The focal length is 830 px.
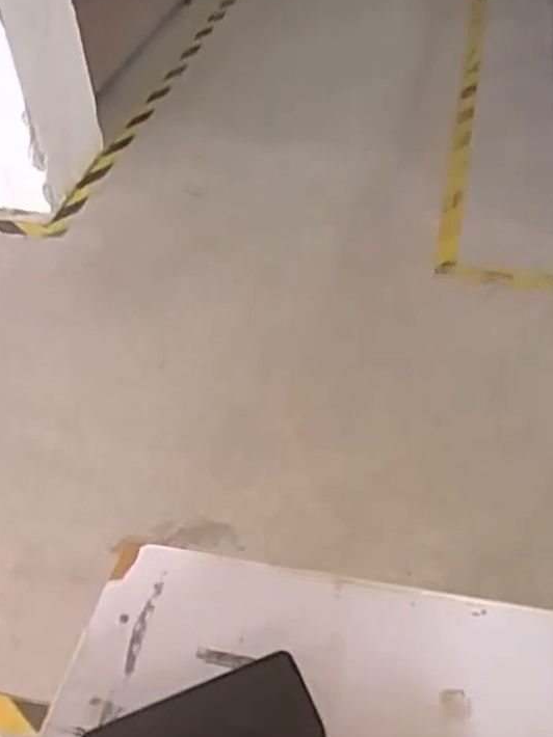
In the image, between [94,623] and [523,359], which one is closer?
[94,623]

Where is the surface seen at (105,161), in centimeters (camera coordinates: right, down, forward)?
(-54.6, -66.3, 261.8)

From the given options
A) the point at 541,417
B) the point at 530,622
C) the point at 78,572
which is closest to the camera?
the point at 530,622

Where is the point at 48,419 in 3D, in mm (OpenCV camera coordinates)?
(-538, 119, 1985)

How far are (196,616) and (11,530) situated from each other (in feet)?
3.527

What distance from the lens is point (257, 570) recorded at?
2.416 ft

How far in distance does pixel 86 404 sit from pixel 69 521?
0.420 metres

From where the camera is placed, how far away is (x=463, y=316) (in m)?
2.312

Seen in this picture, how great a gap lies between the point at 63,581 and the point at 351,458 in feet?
2.033

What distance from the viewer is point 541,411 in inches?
84.32

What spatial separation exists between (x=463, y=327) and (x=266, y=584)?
5.495 feet

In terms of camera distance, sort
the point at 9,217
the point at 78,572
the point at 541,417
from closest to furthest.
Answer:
the point at 78,572 → the point at 541,417 → the point at 9,217

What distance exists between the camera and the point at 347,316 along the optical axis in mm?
2400

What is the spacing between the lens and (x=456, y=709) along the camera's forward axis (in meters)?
0.635

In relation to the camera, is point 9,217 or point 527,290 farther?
point 9,217

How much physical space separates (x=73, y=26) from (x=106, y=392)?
3.600 feet

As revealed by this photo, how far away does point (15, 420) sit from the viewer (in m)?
1.944

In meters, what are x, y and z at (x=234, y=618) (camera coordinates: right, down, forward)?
(-0.035, 0.208, 0.710)

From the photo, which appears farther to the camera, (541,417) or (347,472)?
(541,417)

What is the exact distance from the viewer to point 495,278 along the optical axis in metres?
2.293

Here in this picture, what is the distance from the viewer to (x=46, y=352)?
2.220m

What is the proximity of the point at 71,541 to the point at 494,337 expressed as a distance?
4.011 ft

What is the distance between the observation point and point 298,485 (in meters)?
1.721
